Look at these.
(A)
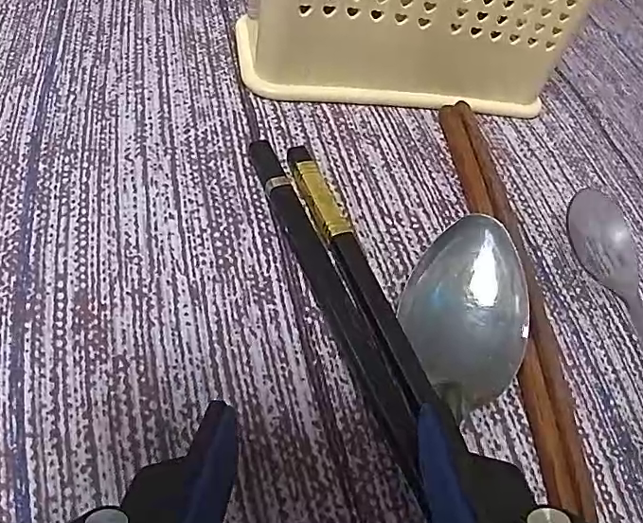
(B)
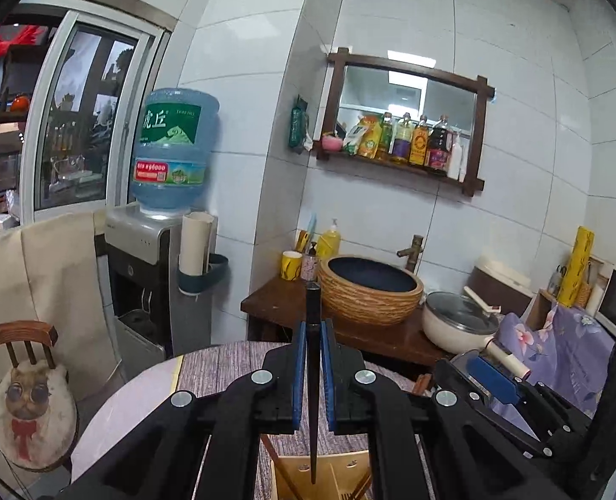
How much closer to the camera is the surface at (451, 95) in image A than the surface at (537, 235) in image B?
650 millimeters.
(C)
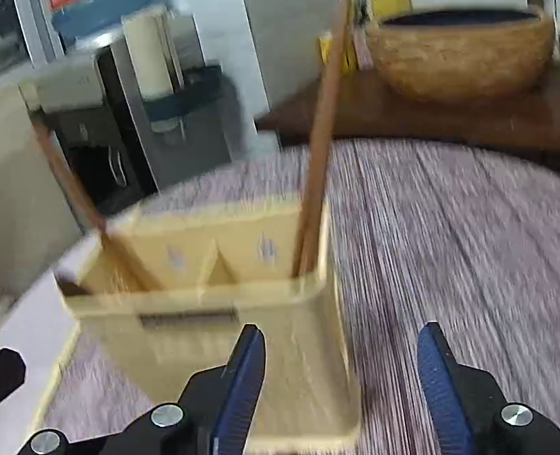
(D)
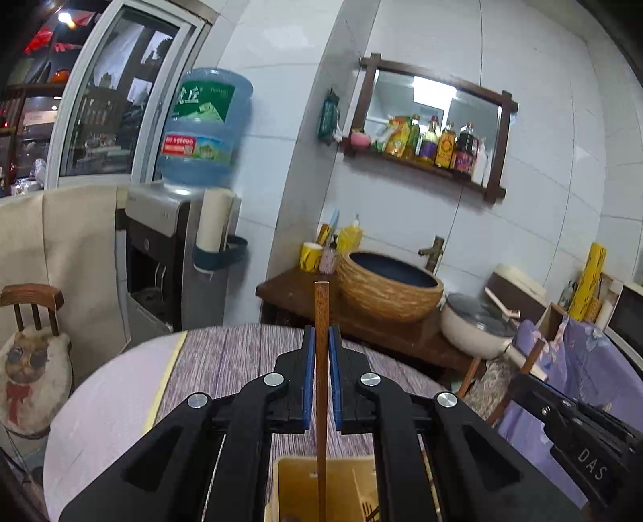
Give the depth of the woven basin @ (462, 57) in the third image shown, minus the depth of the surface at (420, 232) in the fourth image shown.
-411 millimeters.
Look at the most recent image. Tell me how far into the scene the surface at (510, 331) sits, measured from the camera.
585 millimeters.
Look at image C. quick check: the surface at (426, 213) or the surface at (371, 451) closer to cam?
The surface at (371, 451).
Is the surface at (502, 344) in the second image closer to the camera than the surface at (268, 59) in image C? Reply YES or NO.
YES.
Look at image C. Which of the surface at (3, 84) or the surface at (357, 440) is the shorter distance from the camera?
The surface at (357, 440).
